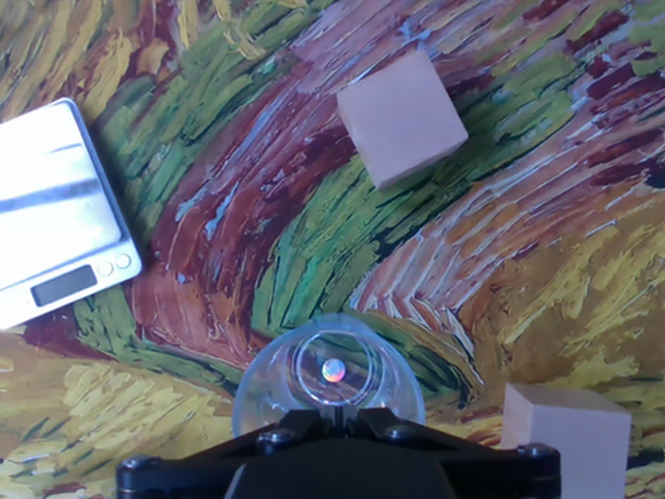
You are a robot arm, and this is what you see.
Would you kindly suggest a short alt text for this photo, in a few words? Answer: Scale, clear cup and two blocks from above
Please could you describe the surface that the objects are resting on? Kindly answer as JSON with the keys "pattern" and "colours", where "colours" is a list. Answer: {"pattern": "swirling, painting-like brushstrokes", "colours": ["green", "dark red", "yellow", "brown", "purple"]}
Estimate the camera's range to the cup near (330, 372). Answer in centimeters. Tell me briefly. Answer: The scene depth at the cup near (330, 372) is 41.9 centimeters.
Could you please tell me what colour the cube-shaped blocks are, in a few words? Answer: Pale pink
What depth would a depth sensor at the camera report for the spot at (615, 402), in centimeters? Answer in a sentence. Answer: Seen from the camera, the spot at (615, 402) lies at a depth of 41.6 centimeters.
